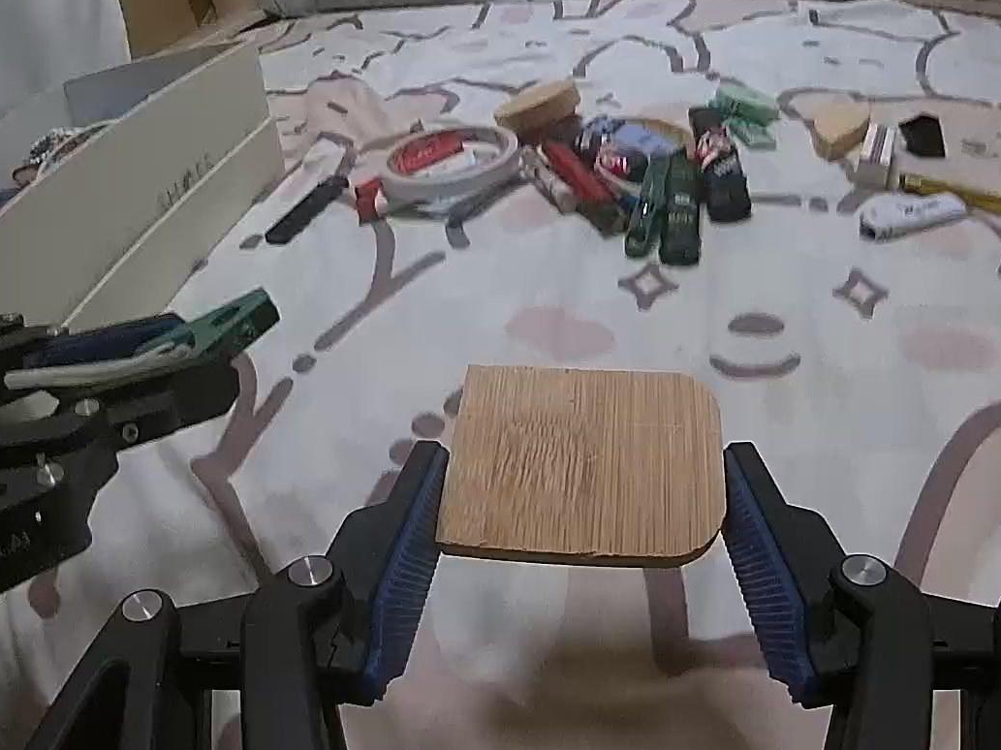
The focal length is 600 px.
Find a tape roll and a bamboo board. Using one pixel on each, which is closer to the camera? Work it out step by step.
Tape roll: pixel (502, 164), depth ≈ 35.4 cm
Bamboo board: pixel (572, 466), depth ≈ 11.2 cm
Depths: 11.2 < 35.4
Closer to the camera: bamboo board
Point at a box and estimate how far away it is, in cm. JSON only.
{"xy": [109, 234], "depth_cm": 25.5}
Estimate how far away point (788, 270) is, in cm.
27.6
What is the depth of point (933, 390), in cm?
20.8
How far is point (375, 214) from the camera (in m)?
0.361
